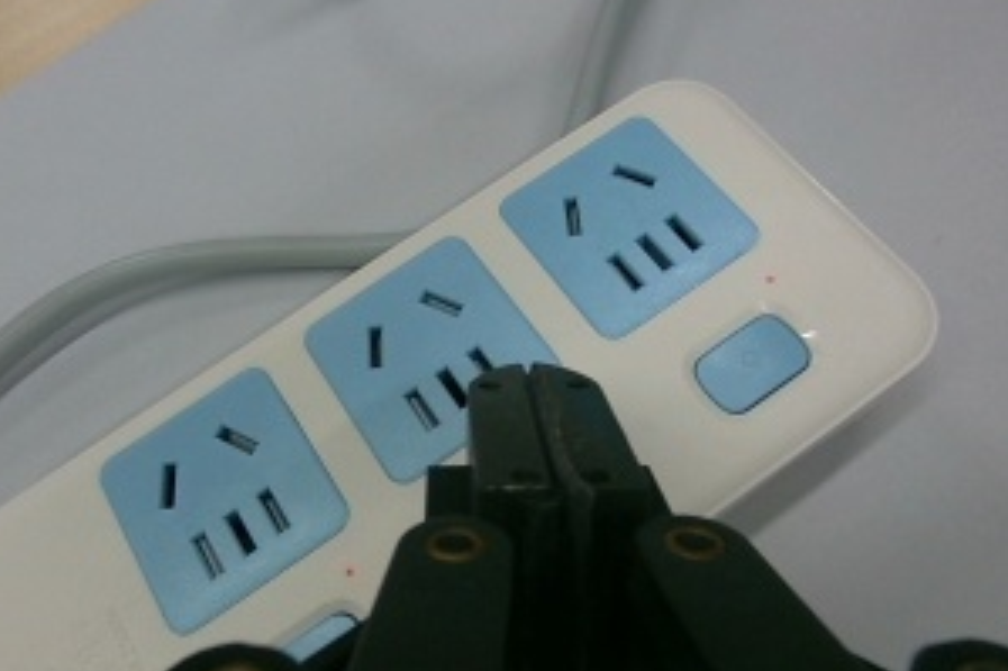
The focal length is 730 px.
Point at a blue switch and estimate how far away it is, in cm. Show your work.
Pixel: (760, 359)
Edges: (709, 396), (795, 332)
Span in the image = sqrt((795 - 709)^2 + (396 - 332)^2) = 107 px
Actual span ≈ 1.8 cm
Distance from the camera = focal length * actual span / span in the image = 730 * 1.8 / 107 = 12.3 cm
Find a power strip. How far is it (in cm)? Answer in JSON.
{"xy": [655, 264], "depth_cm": 12.7}
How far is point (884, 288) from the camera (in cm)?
12.0
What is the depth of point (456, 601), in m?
0.063
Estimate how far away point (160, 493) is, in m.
0.123
